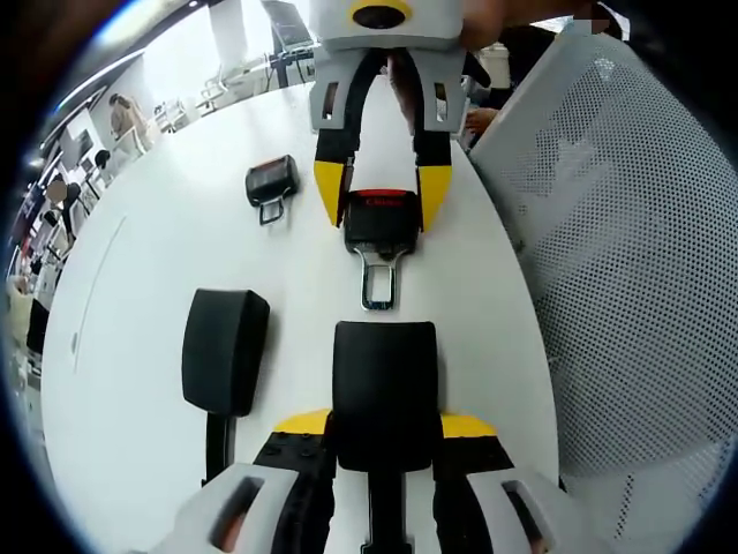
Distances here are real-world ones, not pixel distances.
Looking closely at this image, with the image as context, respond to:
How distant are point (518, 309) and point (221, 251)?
0.235 metres

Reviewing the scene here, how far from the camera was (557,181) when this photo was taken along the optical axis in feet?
0.508

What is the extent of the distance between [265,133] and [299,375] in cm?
33.8

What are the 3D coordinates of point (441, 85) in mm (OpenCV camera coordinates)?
(39, -128, 108)

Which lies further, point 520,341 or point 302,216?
point 302,216

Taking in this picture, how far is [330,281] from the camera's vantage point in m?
0.160

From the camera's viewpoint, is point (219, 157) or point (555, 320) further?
point (219, 157)

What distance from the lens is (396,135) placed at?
0.821 feet

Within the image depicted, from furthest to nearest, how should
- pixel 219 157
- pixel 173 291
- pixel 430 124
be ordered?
pixel 219 157, pixel 173 291, pixel 430 124

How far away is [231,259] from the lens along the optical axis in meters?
0.169

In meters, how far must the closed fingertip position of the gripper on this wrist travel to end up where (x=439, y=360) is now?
0.043

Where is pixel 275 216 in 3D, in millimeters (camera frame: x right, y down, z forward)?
(-87, -64, 186)

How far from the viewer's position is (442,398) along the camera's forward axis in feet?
0.413

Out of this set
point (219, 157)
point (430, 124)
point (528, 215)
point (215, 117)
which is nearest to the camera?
point (430, 124)

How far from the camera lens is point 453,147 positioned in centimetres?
24.1

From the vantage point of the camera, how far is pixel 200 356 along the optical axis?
0.111m

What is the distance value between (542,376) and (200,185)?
39.5cm

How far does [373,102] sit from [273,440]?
0.440m

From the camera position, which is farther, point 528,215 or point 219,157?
point 219,157

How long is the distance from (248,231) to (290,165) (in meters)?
0.072

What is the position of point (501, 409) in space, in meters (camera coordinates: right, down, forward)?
(0.073, 0.070, 0.121)

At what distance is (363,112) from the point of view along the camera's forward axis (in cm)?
29.0

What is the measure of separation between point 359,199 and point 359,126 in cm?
5.4

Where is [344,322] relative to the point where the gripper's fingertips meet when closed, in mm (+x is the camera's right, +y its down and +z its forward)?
(-21, -43, 8)

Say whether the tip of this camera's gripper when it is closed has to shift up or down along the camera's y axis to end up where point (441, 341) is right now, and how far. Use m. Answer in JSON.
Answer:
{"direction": "up", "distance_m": 0.030}

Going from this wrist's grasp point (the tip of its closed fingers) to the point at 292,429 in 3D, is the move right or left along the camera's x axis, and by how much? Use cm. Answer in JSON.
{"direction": "left", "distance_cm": 3.8}

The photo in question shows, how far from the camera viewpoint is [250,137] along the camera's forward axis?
0.273m
